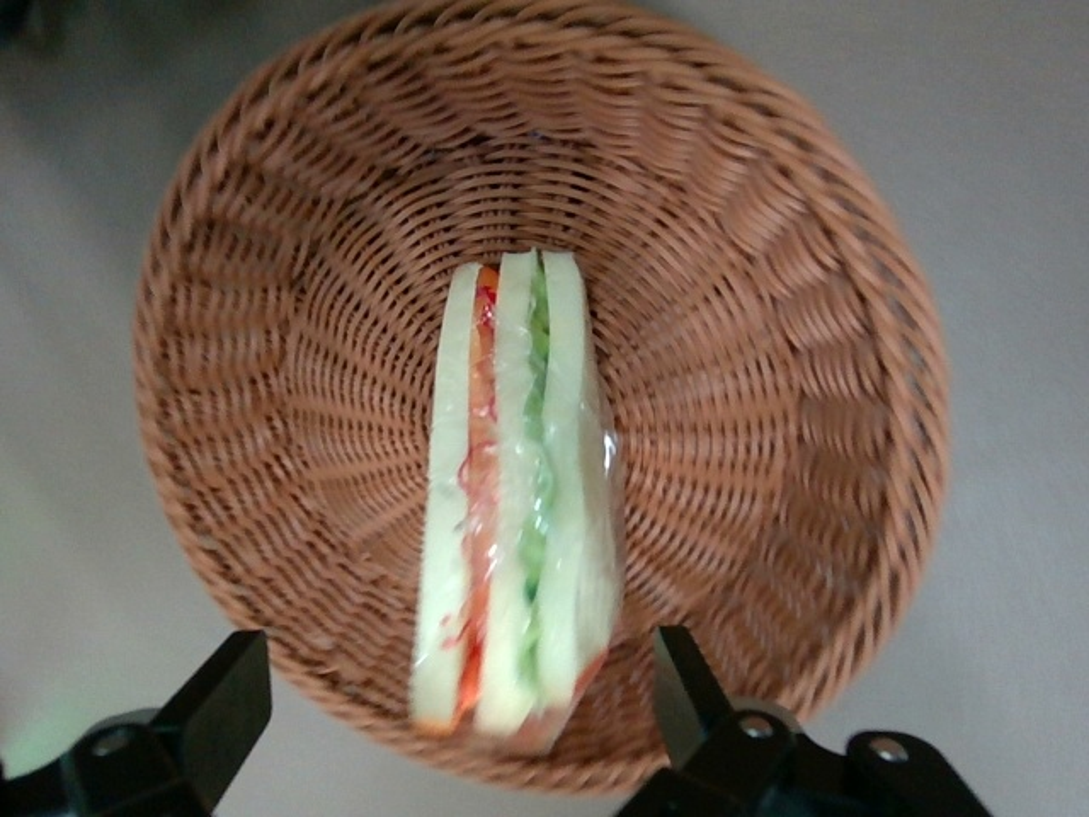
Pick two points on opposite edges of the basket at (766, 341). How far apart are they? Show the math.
Actual size ≈ 28.6 cm
Edge pixels: (136, 396), (946, 396)
Size in pixels = 946 - 136 = 810 px
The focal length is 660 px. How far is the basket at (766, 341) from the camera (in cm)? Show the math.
Distance from the camera = focal length * actual size / size in pixels = 660 * 28.6 / 810 = 23.3 cm
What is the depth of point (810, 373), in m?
0.231
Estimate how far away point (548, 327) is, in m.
0.217
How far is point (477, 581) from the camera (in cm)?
18.0
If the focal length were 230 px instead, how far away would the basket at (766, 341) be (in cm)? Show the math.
Distance from the camera = focal length * actual size / size in pixels = 230 * 28.6 / 810 = 8.1 cm
